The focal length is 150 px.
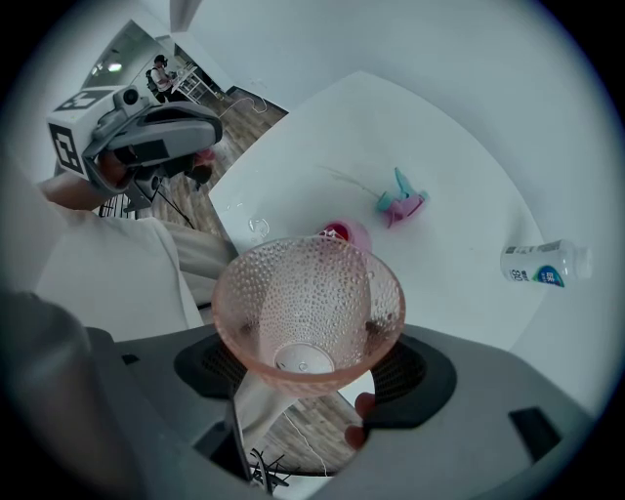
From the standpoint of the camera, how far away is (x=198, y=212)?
146.1 centimetres

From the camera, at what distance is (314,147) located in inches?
11.40

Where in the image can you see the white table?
[459,167]

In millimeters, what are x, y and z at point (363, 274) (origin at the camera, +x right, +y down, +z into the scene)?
(30, 15, 81)

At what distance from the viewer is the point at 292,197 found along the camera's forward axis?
29.5 cm

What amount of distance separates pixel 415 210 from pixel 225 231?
1.491 meters

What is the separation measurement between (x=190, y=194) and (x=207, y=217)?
56.8 centimetres

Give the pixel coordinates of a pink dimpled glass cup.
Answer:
(305, 313)

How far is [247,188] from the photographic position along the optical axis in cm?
33.0

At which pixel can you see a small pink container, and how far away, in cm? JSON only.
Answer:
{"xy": [342, 233], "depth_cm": 11.9}

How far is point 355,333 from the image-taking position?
8.5 cm

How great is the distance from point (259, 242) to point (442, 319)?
0.390 m

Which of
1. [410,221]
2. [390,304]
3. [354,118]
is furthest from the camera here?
[354,118]

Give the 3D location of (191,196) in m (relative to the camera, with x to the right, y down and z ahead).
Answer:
(-1.513, -0.657, 1.536)

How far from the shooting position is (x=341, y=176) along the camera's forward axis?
0.270m

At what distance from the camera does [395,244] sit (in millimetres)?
235

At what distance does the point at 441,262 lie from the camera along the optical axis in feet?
0.684

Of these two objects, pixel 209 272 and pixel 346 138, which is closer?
pixel 346 138

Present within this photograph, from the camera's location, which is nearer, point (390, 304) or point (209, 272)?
point (390, 304)

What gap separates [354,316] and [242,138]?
2017 millimetres
